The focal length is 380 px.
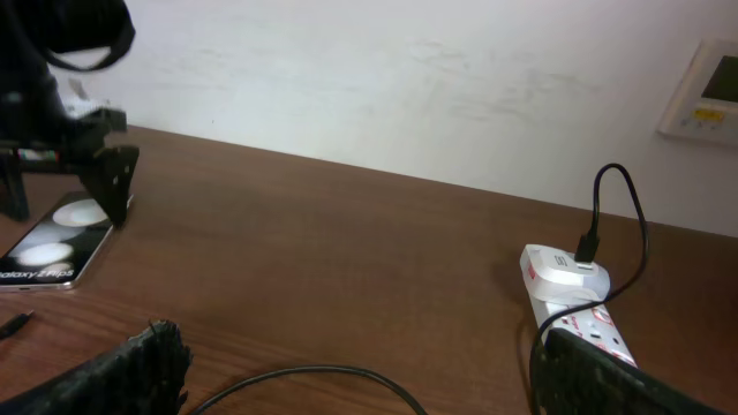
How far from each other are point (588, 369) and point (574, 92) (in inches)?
21.76

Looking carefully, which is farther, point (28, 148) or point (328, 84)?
point (328, 84)

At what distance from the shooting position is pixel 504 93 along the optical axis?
54.3cm

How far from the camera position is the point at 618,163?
22.15 inches

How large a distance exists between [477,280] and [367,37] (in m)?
0.370

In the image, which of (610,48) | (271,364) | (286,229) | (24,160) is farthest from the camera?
(610,48)

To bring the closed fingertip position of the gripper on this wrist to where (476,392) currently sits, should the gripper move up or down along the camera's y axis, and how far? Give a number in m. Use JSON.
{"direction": "down", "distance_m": 0.107}

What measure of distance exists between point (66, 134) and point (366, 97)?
1.252 ft

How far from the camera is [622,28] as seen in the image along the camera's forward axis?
1.585 ft

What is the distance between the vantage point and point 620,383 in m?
0.067

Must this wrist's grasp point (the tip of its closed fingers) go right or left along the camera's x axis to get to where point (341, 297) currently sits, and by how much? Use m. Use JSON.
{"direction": "left", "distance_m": 0.022}

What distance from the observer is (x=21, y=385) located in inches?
9.63

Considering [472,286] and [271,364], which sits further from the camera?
[472,286]

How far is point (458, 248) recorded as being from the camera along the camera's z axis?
0.456m

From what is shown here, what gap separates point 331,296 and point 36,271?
0.258m

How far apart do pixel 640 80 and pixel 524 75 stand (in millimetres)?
153

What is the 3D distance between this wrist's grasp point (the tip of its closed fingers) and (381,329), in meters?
0.244

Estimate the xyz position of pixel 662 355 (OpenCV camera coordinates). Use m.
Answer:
(0.273, 0.138, 0.342)

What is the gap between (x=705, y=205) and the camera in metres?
0.571

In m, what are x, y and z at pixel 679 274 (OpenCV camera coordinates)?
(0.397, 0.087, 0.468)

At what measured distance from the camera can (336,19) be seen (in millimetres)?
534

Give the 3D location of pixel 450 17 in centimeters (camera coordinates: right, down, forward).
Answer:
(11.6, -25.8, 51.0)

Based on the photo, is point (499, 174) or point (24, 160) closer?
point (24, 160)

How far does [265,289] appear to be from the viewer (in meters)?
0.351

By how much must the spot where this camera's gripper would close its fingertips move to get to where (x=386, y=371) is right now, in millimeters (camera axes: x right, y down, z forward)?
(17, 94, 195)

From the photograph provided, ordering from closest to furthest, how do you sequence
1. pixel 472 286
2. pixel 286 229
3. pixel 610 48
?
1. pixel 472 286
2. pixel 286 229
3. pixel 610 48

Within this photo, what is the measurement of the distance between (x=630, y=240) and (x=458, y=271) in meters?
0.301
